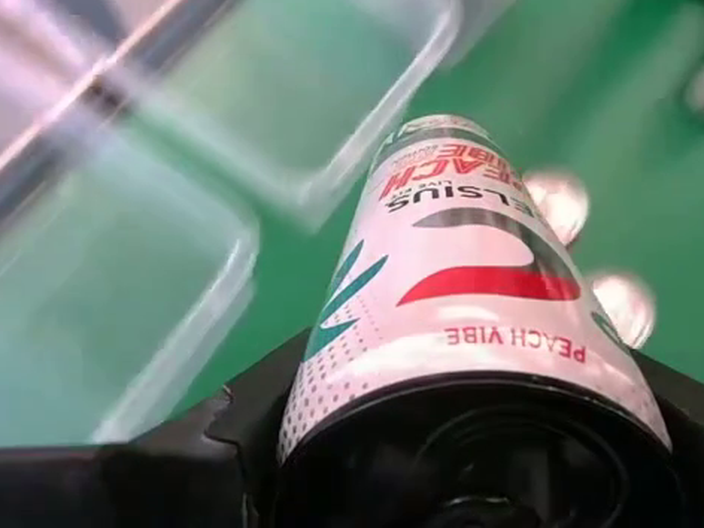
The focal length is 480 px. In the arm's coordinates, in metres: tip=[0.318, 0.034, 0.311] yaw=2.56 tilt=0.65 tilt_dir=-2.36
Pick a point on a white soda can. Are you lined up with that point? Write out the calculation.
White soda can: pixel (470, 275)
Where the gripper would land if lowered straight down: (451, 348)
Offset right in the picture ≈ -0.006 m (as if seen from straight overhead; perspective puts the point's pixel right of the landing spot)
Offset up in the picture ≈ 0.007 m
Picture right, in the arm's axes = (cos(yaw), sin(yaw)) = (cos(2.56), sin(2.56)) = (-0.836, 0.549)
Picture up, in the arm's axes = (-sin(yaw), cos(yaw)) = (-0.549, -0.836)
Move = offset right · picture right + offset up · picture up = -0.006 · (-0.836, 0.549) + 0.007 · (-0.549, -0.836) = (0.001, -0.009) m
Goal = tip + move = (0.318, 0.034) + (0.001, -0.009) = (0.319, 0.025) m
Length of the move = √(0.001² + (-0.009)²) = 0.009 m
Lined up (within 0.02 m)? 0.009 < 0.02, so yes
